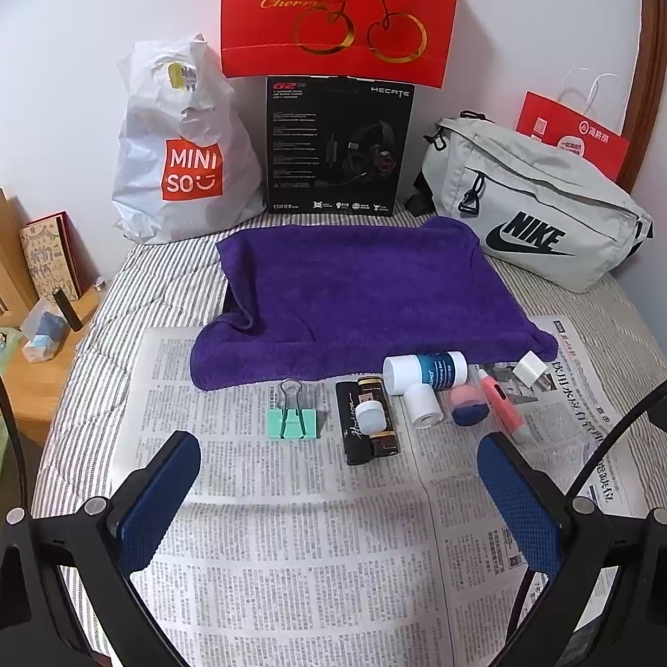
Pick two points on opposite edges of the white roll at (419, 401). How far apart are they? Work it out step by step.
Real size ~ 4.2 cm
Edges: (413, 384), (430, 427)
Size in the image = sqrt((430 - 413)**2 + (427 - 384)**2) = 46 px
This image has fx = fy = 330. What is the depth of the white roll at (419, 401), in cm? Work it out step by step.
Distance = focal length * real size / size in the image = 330 * 4.2 / 46 = 30.1 cm
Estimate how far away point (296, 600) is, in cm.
18.4
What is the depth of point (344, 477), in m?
0.254
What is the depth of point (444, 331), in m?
0.365
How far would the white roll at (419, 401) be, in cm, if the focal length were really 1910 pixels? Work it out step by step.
Distance = focal length * real size / size in the image = 1910 * 4.2 / 46 = 174.4 cm
